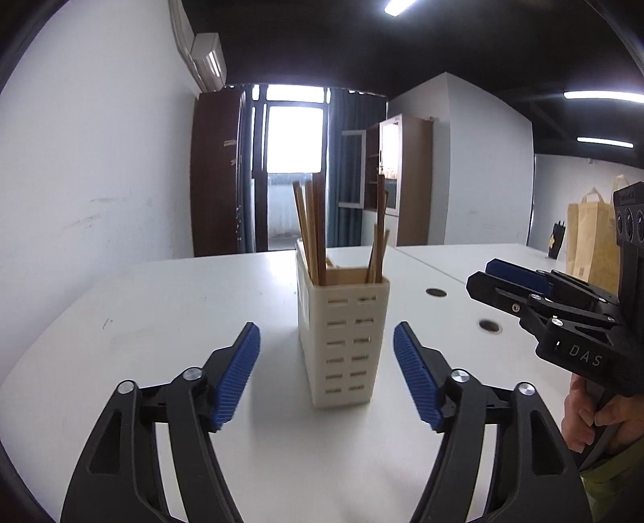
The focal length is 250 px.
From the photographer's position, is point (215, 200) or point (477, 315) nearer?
point (477, 315)

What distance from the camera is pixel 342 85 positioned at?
2.706 meters

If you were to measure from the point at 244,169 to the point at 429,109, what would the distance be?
2314mm

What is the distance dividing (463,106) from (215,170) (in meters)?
2.507

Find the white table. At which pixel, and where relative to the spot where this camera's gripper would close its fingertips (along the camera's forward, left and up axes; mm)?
(161,306), offset (352, 388, -61)

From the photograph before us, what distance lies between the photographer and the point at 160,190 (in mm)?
1265

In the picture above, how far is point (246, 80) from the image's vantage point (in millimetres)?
2413

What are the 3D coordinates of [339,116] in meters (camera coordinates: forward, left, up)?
(2.866, -0.166, 1.981)

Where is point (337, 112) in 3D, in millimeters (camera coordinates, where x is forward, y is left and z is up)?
(2846, -139, 2037)

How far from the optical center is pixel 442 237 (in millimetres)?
2264

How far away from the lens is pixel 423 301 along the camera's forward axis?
567 mm

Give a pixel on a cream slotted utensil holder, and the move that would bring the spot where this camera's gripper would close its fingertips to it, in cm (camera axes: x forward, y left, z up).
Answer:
[342,338], offset (10.5, -1.6, -3.7)

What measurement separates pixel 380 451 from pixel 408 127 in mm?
2563

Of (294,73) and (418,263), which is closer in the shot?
(418,263)

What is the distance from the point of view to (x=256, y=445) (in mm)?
206

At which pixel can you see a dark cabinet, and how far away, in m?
[217,173], 1.978 m

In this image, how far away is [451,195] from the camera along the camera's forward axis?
210.4 cm

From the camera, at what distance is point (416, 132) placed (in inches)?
83.18

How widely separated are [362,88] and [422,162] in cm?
157.2
